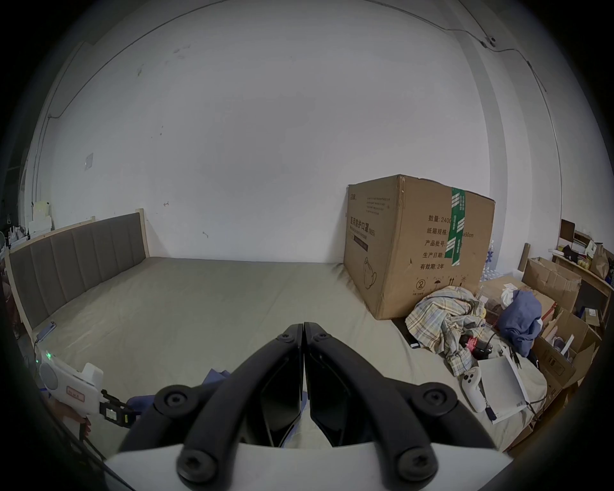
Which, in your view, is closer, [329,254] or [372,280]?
[372,280]

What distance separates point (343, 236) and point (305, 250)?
0.258 m

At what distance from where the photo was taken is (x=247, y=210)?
3.510 feet

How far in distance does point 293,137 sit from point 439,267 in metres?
1.008

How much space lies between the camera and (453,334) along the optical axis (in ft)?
1.189

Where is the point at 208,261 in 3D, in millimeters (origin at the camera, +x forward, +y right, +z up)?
(1071, -643, -99)

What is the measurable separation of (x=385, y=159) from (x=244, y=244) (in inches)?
41.70

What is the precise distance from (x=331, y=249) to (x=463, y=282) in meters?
0.784

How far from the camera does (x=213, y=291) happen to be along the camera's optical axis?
72.4cm

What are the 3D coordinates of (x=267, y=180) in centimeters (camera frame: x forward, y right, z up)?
(102.7, -23.7, 39.3)

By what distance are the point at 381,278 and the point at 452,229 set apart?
31.5cm

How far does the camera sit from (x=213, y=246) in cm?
111.7

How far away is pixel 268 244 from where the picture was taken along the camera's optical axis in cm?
112.9

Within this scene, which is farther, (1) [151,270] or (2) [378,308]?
(1) [151,270]

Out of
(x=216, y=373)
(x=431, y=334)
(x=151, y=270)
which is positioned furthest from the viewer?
(x=151, y=270)

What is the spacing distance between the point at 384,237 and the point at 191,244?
1.194 m

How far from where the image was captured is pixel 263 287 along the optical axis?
0.793 metres

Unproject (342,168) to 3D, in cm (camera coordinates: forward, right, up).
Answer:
(102.2, 21.7, 46.9)

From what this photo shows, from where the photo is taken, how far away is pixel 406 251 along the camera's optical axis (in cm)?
51.9

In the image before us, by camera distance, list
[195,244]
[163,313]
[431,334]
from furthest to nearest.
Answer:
1. [195,244]
2. [163,313]
3. [431,334]

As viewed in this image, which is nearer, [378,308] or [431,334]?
[431,334]

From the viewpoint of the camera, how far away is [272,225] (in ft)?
3.607

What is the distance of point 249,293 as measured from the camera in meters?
0.735
